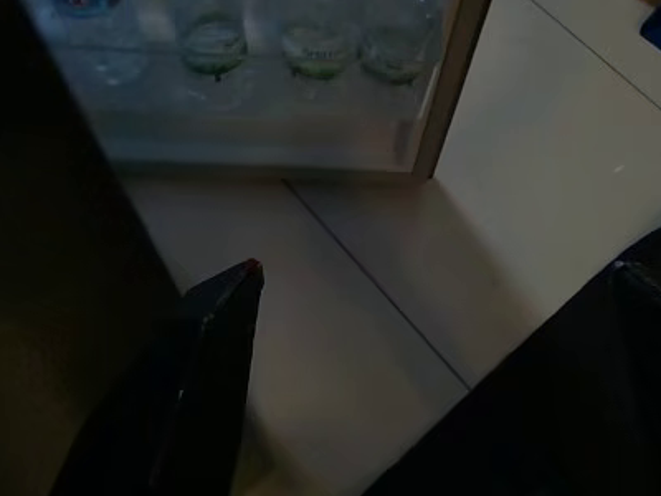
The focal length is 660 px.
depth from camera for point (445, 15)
19.2in

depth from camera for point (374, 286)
28.6in

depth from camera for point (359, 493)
25.5in

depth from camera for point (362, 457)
26.0in

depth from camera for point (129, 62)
20.4in

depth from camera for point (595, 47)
34.5in

